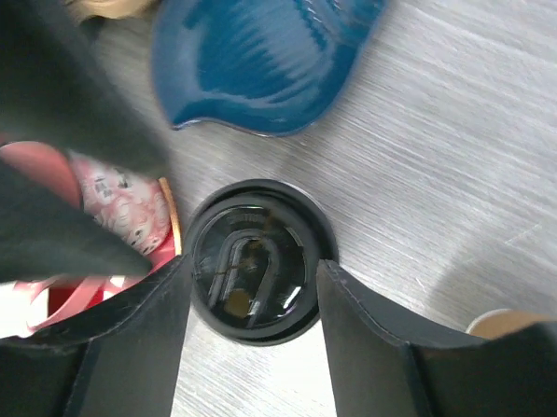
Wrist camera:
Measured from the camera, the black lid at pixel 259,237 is 18.4 cm away.
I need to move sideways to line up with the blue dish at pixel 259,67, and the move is 0.2 cm to the right.
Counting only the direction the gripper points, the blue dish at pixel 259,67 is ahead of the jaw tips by 20.3 cm.
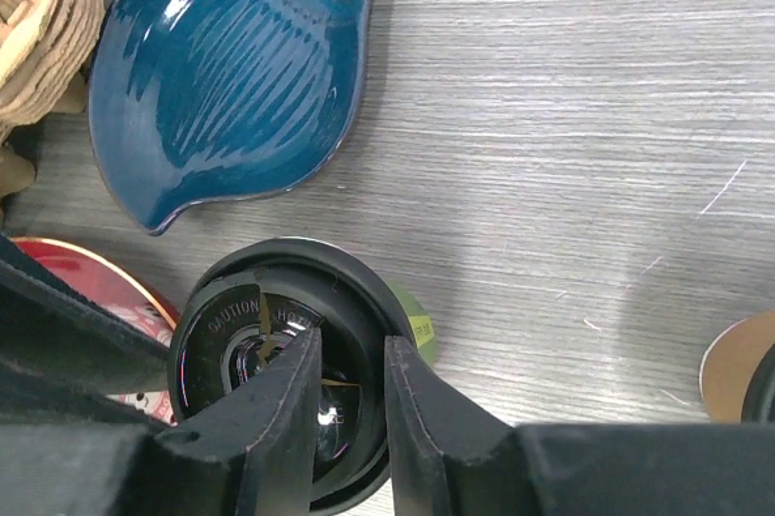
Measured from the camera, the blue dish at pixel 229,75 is 28.3 cm away.
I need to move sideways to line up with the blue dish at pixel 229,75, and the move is 7.1 cm to the left.
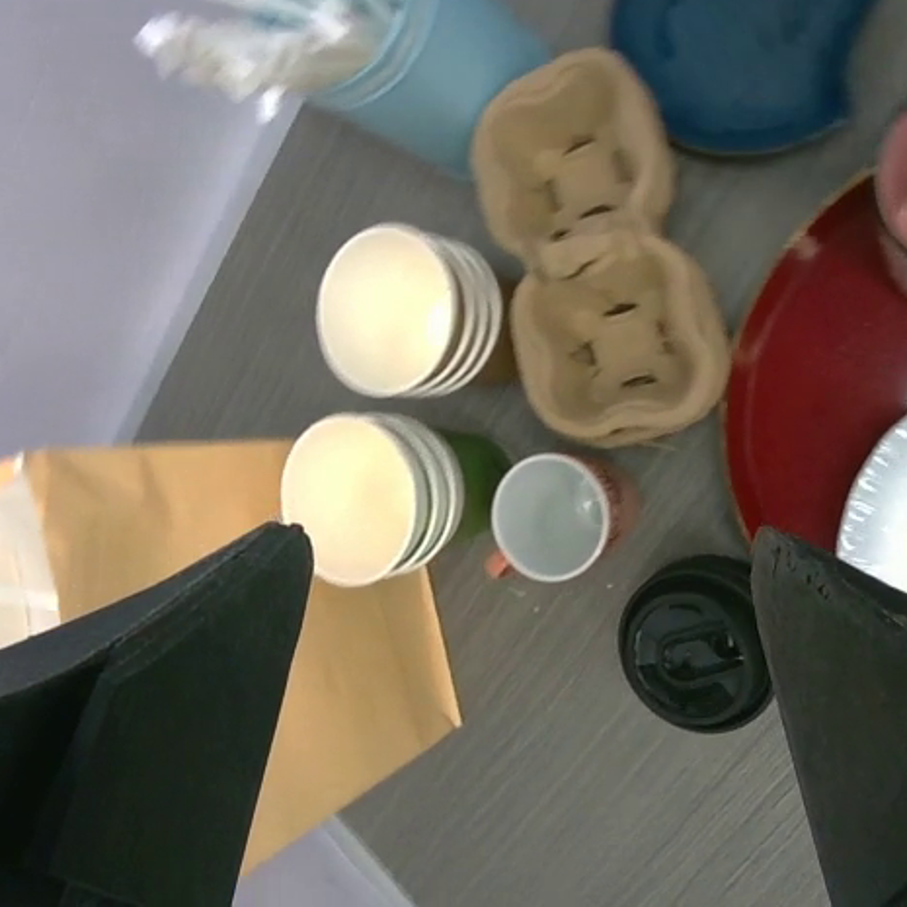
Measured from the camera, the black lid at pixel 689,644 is 39.9 cm away.
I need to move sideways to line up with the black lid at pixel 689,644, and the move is 7.9 cm to the right.
